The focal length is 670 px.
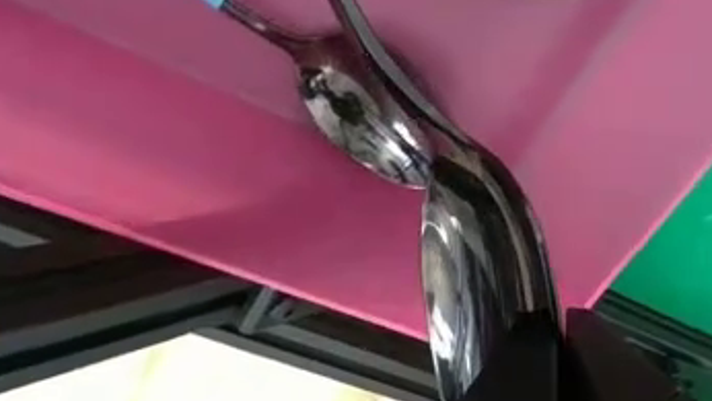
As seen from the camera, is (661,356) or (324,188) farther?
(661,356)

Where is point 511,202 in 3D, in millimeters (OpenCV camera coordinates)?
(26, 0, 109)

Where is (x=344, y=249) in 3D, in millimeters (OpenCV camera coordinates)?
(-2, 14, 186)

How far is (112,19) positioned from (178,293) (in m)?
0.082

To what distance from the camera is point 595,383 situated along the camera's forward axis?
0.073 meters

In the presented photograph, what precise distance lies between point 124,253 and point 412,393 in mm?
140

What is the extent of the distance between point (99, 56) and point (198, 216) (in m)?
0.056

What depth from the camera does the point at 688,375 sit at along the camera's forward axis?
219 millimetres

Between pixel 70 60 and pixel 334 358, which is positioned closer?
pixel 70 60

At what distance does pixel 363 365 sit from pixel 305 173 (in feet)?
0.304

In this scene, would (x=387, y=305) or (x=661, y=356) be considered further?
(x=661, y=356)

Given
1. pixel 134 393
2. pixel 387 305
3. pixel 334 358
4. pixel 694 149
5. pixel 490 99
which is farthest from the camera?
pixel 134 393

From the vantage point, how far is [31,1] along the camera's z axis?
0.195 m

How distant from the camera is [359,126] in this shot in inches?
7.53

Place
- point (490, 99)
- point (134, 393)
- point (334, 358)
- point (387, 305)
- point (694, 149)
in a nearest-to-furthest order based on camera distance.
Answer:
point (694, 149) < point (387, 305) < point (490, 99) < point (334, 358) < point (134, 393)

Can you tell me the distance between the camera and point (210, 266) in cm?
16.9

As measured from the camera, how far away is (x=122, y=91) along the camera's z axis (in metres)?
0.192

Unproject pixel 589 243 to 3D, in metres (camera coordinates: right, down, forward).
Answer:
(0.064, 0.012, 0.177)

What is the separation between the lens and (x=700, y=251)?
23.4 cm

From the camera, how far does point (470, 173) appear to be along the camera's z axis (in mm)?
114

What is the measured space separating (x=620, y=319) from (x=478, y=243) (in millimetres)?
155

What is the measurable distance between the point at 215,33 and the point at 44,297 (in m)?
0.086

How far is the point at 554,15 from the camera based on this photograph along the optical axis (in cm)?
18.6
